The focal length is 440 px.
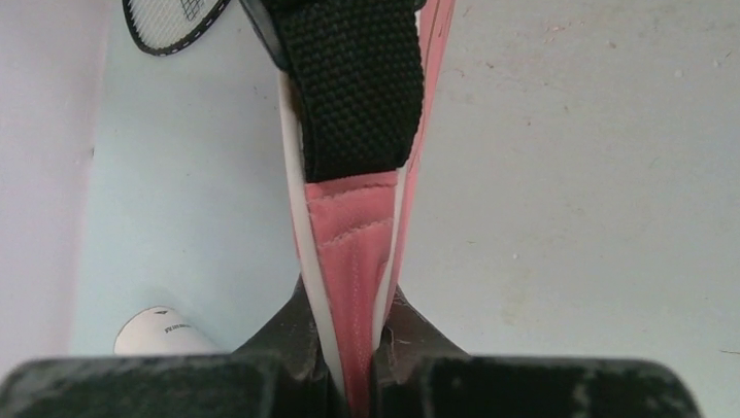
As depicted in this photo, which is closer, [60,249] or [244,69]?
[244,69]

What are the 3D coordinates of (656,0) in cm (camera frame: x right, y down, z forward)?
(13.5, -9.9, 21.2)

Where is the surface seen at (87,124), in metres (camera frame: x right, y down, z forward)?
(-0.357, -0.107, 0.552)

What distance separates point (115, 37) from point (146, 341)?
0.36 metres

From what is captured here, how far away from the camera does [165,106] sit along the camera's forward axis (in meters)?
0.45

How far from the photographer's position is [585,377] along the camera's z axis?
3.3cm

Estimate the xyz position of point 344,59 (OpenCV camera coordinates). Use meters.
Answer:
(-0.004, -0.023, 0.070)

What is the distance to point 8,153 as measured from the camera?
19.62 inches

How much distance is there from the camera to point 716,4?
7.82 inches

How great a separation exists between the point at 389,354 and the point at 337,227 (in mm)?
23

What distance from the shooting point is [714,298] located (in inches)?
7.84

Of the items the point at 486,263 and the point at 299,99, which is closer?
the point at 299,99

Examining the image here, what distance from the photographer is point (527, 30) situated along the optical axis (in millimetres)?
246

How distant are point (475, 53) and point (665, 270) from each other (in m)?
0.15

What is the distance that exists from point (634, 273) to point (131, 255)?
0.49 m

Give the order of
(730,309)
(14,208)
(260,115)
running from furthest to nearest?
(14,208)
(260,115)
(730,309)

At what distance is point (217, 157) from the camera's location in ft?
1.32

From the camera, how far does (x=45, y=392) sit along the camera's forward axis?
3.2 cm

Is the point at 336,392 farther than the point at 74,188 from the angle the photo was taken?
No

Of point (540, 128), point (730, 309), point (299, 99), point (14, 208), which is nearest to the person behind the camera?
point (299, 99)

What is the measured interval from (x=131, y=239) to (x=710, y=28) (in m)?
0.53

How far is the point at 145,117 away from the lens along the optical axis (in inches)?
18.73

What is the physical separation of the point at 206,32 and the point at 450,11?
24.9 centimetres
